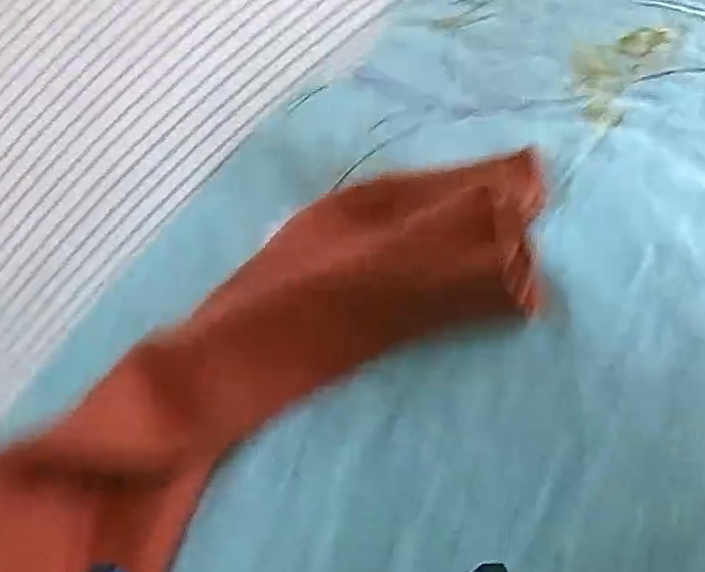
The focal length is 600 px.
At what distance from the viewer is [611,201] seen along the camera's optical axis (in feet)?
0.637

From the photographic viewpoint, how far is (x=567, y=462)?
15.5 centimetres

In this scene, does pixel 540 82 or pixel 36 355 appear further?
pixel 36 355

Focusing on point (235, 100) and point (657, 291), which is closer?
point (657, 291)

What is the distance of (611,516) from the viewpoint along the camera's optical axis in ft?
0.456

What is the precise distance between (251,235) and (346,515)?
16.1 cm

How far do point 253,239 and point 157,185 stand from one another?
0.096m

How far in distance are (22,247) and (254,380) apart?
0.660 feet

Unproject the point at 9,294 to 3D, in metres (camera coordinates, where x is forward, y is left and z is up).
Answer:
(0.326, 0.208, 0.003)

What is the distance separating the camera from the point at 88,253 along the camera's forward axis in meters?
0.342

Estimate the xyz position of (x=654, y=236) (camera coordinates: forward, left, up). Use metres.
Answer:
(0.178, -0.097, 0.020)

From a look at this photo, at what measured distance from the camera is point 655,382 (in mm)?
153

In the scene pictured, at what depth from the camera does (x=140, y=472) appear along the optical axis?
213 millimetres

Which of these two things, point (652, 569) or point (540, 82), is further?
point (540, 82)

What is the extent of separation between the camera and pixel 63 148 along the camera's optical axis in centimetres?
32.0

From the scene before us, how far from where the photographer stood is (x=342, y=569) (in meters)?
0.174

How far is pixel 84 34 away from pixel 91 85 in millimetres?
33

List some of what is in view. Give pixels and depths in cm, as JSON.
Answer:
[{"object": "white striped pillow", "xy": [9, 165], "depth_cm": 30.8}, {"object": "blue bedspread", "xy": [693, 459], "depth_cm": 13.5}]
